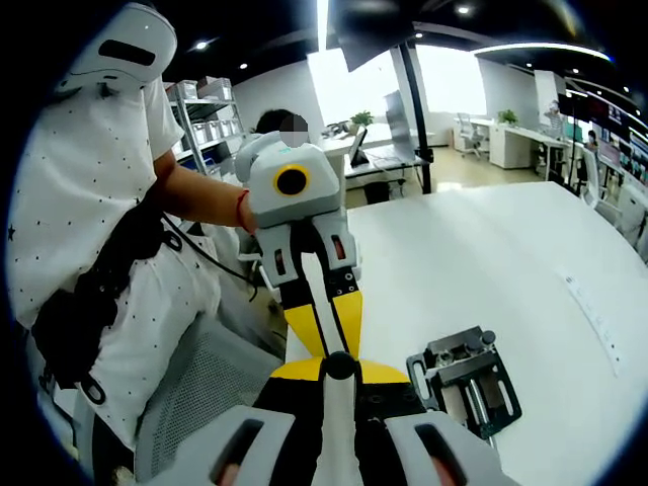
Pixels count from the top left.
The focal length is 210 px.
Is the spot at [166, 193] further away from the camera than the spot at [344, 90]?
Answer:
No
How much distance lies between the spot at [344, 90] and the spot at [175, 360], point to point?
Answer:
184 inches
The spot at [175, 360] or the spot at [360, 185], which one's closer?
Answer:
The spot at [175, 360]
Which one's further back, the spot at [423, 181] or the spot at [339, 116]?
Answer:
The spot at [339, 116]
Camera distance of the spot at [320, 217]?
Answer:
7 inches
